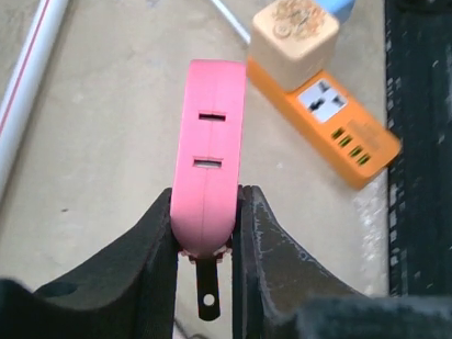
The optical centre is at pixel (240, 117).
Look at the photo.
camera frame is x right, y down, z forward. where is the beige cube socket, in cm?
(4.5, -7.0, 38.2)

